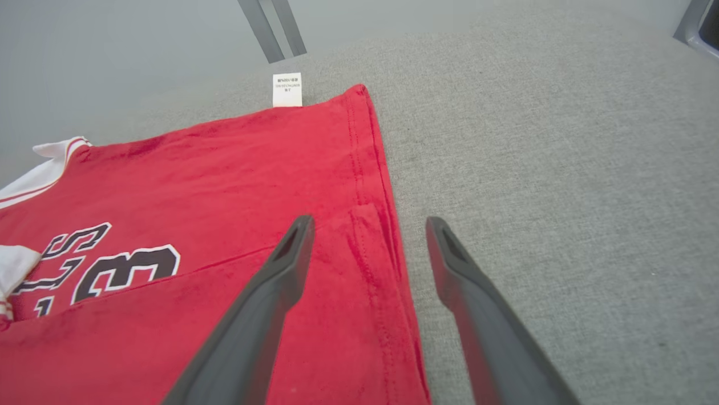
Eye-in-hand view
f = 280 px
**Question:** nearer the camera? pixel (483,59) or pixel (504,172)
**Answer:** pixel (504,172)

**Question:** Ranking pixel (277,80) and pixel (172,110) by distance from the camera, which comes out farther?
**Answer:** pixel (172,110)

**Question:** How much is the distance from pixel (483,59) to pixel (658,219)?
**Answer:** ~18.4 cm

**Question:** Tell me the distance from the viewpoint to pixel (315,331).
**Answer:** ~13.8 cm

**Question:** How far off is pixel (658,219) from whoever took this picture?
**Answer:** ~13.8 cm

